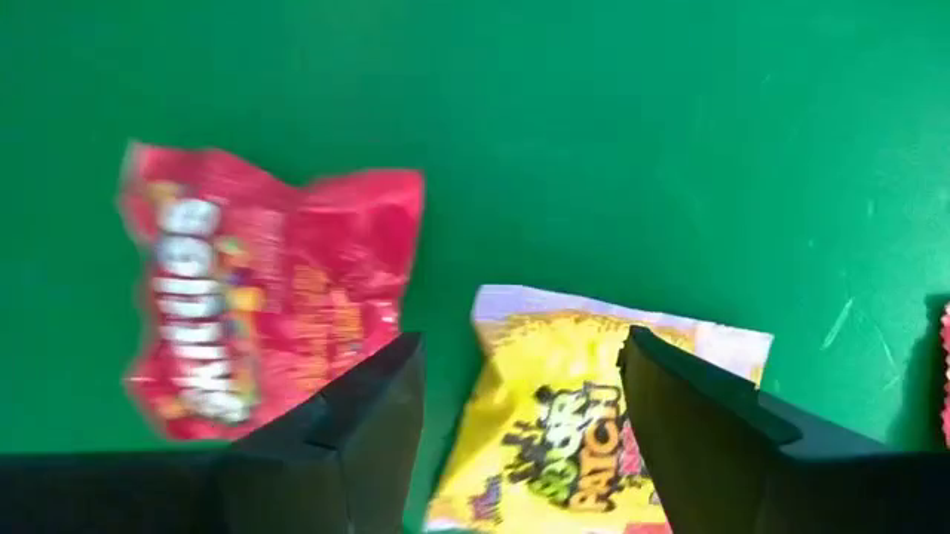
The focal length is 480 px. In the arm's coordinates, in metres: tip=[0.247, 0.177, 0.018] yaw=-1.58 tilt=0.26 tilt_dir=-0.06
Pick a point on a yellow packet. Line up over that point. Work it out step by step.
Yellow packet: pixel (572, 432)
Going straight down, the gripper lands at: (525, 336)
Offset right in the image ≈ 0.013 m
Offset up in the image ≈ -0.025 m
Image right, in the arm's axes = (cos(yaw), sin(yaw)) = (cos(-1.58), sin(-1.58)) = (-0.009, -1.000)
Image up, in the arm's axes = (-sin(yaw), cos(yaw)) = (1.000, -0.009)
Move = offset right * image right + offset up * image up = 0.013 * (-0.009, -1.000) + (-0.025) * (1.000, -0.009) = (-0.025, -0.013) m
New position = tip + move = (0.247, 0.177) + (-0.025, -0.013) = (0.222, 0.164) m
Distance to move = sqrt((-0.025)^2 + (-0.013)^2) = 0.028 m
Already lined up (within 0.02 m)? 0.028 >= 0.02, so no
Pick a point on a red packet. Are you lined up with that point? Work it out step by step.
Red packet: pixel (254, 303)
Going straight down, the gripper lands at: (525, 336)
Offset right in the image ≈ -0.062 m
Offset up in the image ≈ 0.009 m
Image right, in the arm's axes = (cos(yaw), sin(yaw)) = (cos(-1.58), sin(-1.58)) = (-0.009, -1.000)
Image up, in the arm's axes = (-sin(yaw), cos(yaw)) = (1.000, -0.009)
Move = offset right * image right + offset up * image up = -0.062 * (-0.009, -1.000) + 0.009 * (1.000, -0.009) = (0.010, 0.062) m
New position = tip + move = (0.247, 0.177) + (0.010, 0.062) = (0.257, 0.239) m
Distance to move = sqrt(0.010^2 + 0.062^2) = 0.063 m
Lined up (within 0.02 m)? 0.063 >= 0.02, so no
